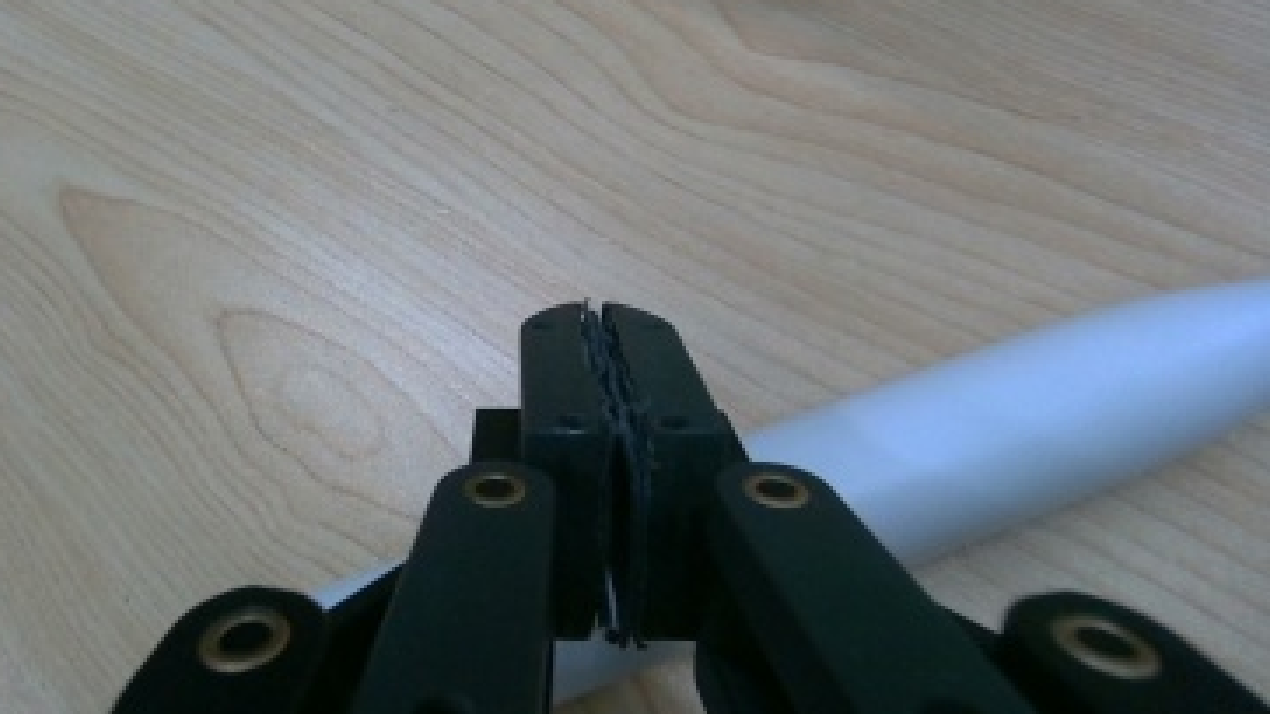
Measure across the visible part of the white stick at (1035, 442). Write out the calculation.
Actual span ≈ 2.5 cm
Edges: (1000, 345), (1058, 502)
Apparent span = √((1058 − 1000)² + (502 − 345)²) = 167 px
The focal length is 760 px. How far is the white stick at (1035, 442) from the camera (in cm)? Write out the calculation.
Depth = focal length × actual span / apparent span = 760 × 2.5 / 167 = 11.4 cm
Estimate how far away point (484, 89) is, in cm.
17.2
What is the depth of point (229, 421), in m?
0.140
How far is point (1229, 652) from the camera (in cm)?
10.6
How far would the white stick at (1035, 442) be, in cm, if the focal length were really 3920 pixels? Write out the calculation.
Depth = focal length × actual span / apparent span = 3920 × 2.5 / 167 = 58.7 cm
